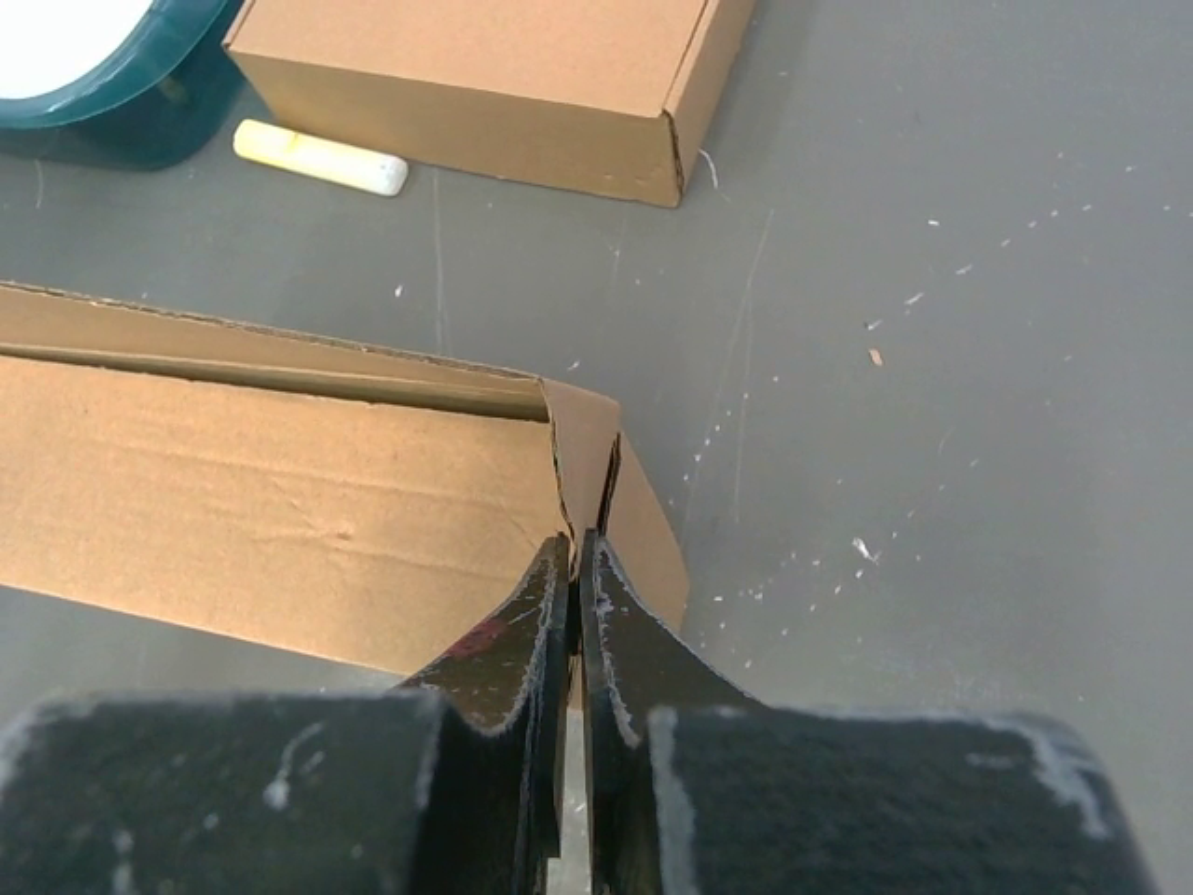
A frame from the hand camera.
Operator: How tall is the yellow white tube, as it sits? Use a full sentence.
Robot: The yellow white tube rises 17 mm from the table.
